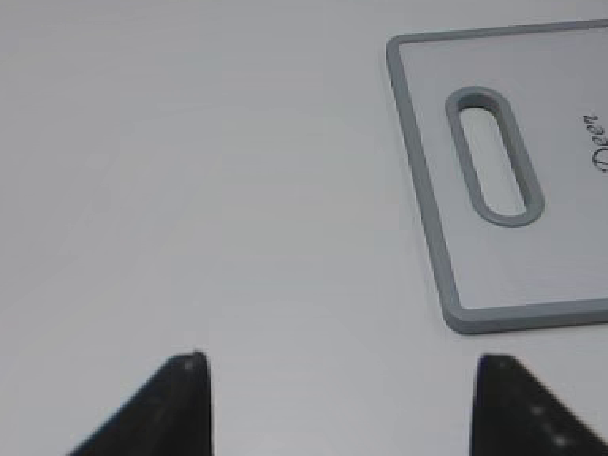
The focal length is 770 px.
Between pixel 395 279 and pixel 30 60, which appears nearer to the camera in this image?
pixel 395 279

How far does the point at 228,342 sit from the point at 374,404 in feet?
0.256

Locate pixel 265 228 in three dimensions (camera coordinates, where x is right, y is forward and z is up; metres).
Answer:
(-0.021, 0.429, 0.000)

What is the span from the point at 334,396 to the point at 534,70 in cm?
25.8

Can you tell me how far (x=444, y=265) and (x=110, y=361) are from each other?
174 mm

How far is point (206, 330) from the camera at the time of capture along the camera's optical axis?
0.392 m

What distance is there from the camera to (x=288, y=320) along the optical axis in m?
0.393

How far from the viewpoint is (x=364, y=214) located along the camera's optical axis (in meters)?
0.433

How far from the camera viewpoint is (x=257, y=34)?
53.3 centimetres

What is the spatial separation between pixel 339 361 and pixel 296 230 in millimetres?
83

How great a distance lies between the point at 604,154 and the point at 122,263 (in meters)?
0.279

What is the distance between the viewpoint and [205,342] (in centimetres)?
38.7

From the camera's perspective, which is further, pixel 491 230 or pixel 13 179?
pixel 13 179

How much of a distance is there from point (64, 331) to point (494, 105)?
0.281m

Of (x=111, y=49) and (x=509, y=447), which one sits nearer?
(x=509, y=447)

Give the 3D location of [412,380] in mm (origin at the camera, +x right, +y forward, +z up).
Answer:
(52, 370, -73)

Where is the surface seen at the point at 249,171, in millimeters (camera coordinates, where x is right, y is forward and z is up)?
(-32, 456, 33)

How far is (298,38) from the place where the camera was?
52.8 centimetres

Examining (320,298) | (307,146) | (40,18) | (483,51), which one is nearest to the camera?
(320,298)

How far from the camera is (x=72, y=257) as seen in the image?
0.423m

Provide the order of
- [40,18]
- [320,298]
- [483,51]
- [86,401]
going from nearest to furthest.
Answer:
1. [86,401]
2. [320,298]
3. [483,51]
4. [40,18]

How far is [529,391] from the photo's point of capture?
103mm

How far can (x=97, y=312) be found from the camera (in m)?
0.401
